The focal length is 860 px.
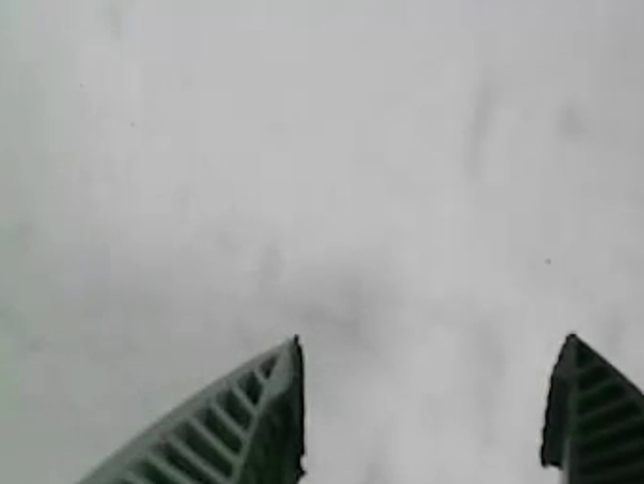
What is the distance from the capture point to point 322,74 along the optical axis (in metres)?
0.168

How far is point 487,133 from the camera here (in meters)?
0.162

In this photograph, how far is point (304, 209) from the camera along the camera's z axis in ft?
0.542

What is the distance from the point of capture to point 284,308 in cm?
16.3

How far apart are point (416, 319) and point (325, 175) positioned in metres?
0.032

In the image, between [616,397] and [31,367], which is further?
[31,367]

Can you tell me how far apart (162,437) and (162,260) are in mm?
66

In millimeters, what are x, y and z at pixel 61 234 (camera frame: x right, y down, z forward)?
(-51, -2, 171)

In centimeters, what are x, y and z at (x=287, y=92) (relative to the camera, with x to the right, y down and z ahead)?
(-0.7, -2.9, 16.8)

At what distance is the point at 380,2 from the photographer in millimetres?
168

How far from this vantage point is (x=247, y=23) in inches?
6.73

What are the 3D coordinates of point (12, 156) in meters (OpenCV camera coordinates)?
(-0.062, -0.017, 0.174)

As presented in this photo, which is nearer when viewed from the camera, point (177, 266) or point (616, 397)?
point (616, 397)

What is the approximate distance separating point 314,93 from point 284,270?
35 millimetres

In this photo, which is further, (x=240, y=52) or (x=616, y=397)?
(x=240, y=52)

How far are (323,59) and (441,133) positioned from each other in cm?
2.8

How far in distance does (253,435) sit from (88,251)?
3.00 inches

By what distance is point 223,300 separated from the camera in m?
0.165

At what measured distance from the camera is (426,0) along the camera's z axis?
16.7cm

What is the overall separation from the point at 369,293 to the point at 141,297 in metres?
0.044

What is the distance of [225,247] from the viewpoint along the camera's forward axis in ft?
0.545
